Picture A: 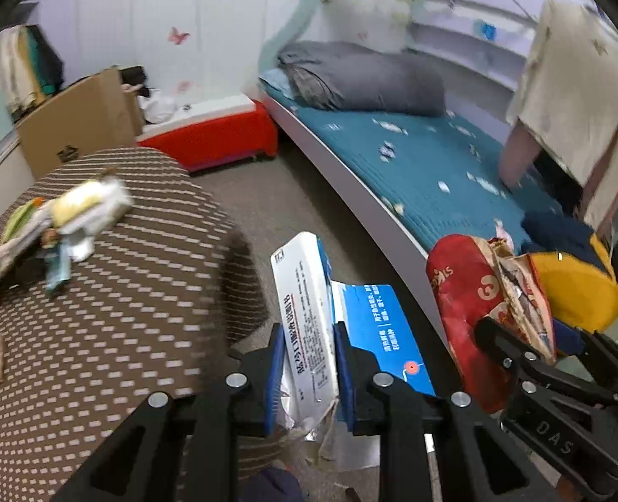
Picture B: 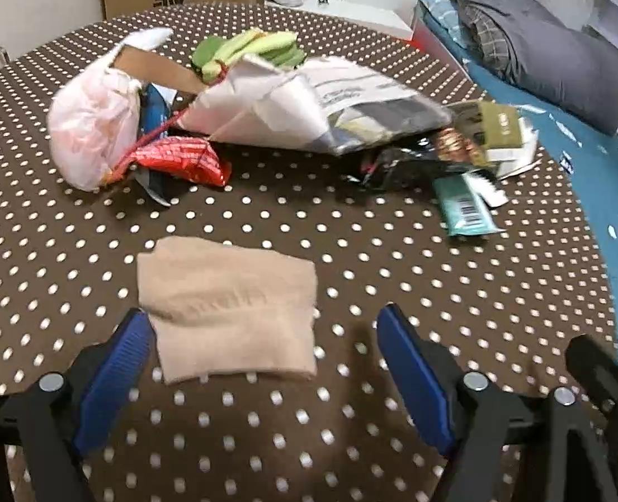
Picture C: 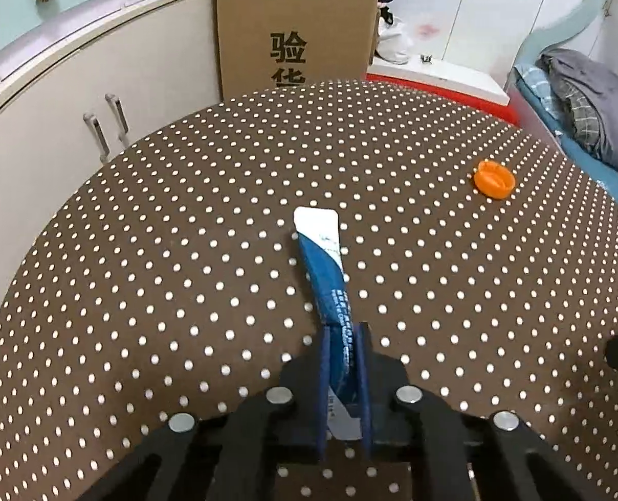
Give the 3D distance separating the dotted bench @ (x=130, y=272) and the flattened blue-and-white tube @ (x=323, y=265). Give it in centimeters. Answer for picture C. 10.4 centimetres.
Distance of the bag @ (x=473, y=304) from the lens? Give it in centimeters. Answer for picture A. 13.2 centimetres.
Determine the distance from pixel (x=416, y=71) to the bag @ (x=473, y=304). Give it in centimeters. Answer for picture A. 145.8 centimetres.
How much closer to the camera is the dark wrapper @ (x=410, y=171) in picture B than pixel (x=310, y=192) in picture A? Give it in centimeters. 118.3 centimetres.
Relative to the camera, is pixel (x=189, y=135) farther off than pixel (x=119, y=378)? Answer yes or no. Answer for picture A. Yes.
